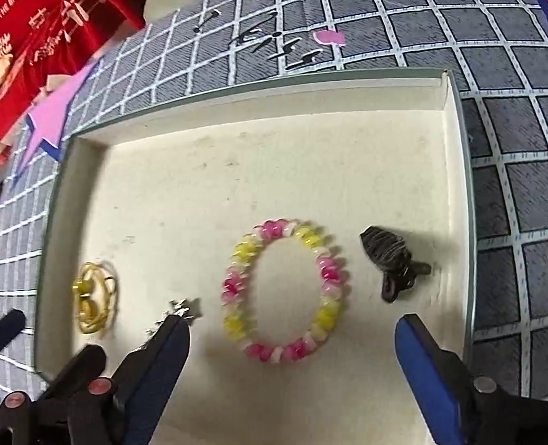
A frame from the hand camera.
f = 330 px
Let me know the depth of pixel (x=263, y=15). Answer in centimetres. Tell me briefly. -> Along the camera's viewing axis, pixel (x=263, y=15) is 23.2 cm out.
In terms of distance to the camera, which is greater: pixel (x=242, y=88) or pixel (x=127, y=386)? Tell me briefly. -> Of the pair pixel (x=242, y=88) and pixel (x=127, y=386), the one farther out is pixel (x=242, y=88).
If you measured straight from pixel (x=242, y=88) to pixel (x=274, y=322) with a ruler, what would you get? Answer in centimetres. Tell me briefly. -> The distance of pixel (x=242, y=88) from pixel (x=274, y=322) is about 12.9 cm.
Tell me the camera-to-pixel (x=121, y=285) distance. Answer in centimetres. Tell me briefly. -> From where the picture was taken, pixel (x=121, y=285) is about 21.1 cm away.
